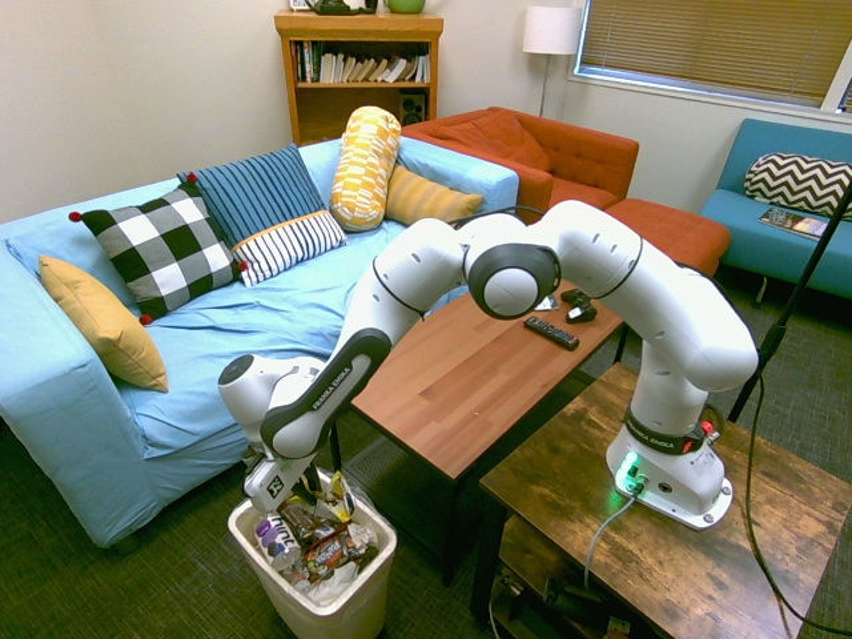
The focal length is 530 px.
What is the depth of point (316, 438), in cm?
78.0
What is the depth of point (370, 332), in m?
0.737
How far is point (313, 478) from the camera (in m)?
1.003
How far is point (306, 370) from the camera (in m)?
0.849
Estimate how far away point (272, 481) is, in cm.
90.7
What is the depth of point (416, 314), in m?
0.775
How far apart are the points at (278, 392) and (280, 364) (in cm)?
5.4
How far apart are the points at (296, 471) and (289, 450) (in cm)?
19.2
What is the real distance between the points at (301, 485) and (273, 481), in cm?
7.9
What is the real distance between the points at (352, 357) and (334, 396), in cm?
6.6
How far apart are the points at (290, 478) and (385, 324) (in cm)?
38.4
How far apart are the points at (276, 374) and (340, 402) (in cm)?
14.4
